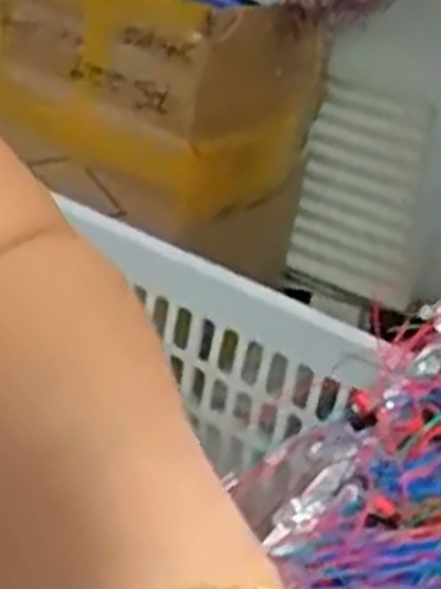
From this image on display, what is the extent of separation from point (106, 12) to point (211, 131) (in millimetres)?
242

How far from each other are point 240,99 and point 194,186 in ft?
0.414

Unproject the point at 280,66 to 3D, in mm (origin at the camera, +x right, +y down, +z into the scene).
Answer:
(81, -311, 1460)

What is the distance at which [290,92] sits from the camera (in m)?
1.484

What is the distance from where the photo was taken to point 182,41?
53.44 inches

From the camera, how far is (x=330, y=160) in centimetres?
178.9

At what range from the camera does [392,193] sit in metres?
1.682

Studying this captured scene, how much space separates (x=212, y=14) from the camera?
52.66 inches

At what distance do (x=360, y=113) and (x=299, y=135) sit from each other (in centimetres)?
15.8

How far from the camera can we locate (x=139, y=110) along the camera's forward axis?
1.425 m

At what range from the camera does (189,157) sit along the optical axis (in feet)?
4.527

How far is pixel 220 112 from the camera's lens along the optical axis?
1.371 metres

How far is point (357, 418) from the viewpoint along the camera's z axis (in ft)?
1.272

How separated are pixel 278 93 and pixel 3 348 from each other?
1236mm

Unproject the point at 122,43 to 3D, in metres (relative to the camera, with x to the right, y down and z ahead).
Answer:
(-0.131, -0.336, 1.429)

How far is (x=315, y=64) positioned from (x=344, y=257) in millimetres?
412

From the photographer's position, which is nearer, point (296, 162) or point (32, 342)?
point (32, 342)

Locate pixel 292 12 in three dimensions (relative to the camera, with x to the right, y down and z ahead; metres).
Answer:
(0.097, -0.380, 1.437)

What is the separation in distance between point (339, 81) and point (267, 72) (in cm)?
33.4
